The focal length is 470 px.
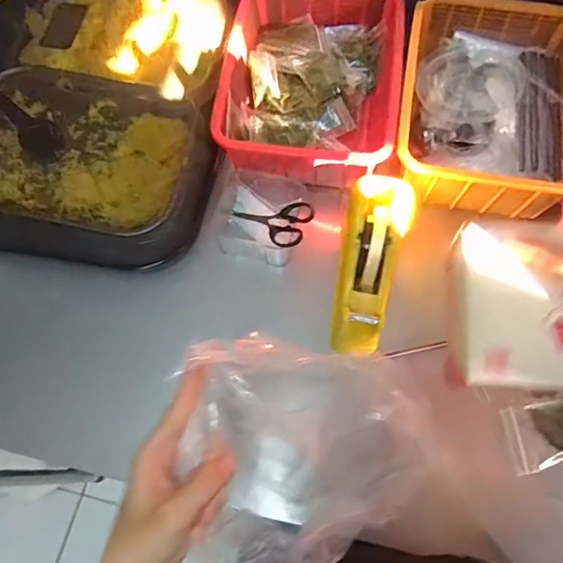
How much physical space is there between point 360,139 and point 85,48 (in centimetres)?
39.8

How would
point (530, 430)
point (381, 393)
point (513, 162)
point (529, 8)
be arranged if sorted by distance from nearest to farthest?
point (381, 393) → point (530, 430) → point (513, 162) → point (529, 8)

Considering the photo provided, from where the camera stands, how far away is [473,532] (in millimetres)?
493

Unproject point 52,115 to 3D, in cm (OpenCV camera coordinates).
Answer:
(-32.5, -23.5, 66.2)

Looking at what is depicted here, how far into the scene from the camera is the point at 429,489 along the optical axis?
51.3 centimetres

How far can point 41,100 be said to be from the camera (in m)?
0.652

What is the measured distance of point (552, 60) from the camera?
0.640 metres

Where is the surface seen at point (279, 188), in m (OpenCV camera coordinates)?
(-0.003, -0.123, 0.618)

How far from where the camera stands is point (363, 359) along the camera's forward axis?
18.00 inches

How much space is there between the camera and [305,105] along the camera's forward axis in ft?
2.205

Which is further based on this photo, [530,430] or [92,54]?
[92,54]

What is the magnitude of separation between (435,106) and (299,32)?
25.1cm

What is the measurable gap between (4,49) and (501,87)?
73.4 cm

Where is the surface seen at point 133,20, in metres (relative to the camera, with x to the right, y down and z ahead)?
(-0.205, -0.360, 0.648)

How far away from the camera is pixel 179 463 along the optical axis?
1.057 ft

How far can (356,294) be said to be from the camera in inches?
20.80

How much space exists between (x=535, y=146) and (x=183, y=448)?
54.2cm

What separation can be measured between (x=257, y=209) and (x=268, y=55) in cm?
23.1

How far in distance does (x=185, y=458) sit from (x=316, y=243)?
398 millimetres

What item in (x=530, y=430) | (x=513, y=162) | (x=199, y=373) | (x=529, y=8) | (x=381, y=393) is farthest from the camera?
(x=529, y=8)

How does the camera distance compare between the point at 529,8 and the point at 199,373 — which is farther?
the point at 529,8

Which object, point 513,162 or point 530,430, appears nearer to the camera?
point 530,430

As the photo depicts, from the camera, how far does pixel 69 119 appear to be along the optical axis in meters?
0.661
